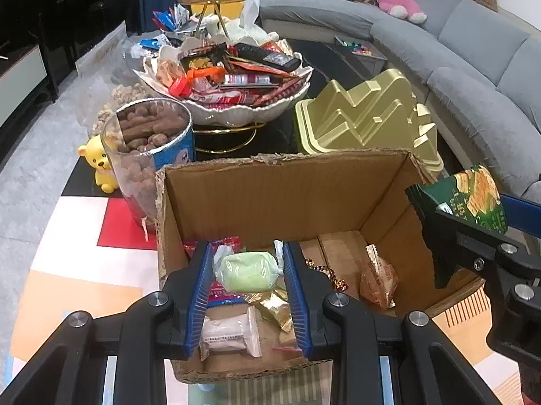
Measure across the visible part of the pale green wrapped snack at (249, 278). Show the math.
Actual size: about 1.9 cm
Endpoints: (249, 251), (249, 294)
Size in pixels = 294 - 251 = 43 px
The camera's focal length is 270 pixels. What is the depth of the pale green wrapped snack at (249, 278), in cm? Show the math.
Depth = focal length * actual size / size in pixels = 270 * 1.9 / 43 = 11.9 cm
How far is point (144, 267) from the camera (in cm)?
29.5
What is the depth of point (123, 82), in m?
0.393
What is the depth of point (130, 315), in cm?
6.9
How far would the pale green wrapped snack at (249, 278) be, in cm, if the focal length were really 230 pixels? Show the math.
Depth = focal length * actual size / size in pixels = 230 * 1.9 / 43 = 10.2 cm
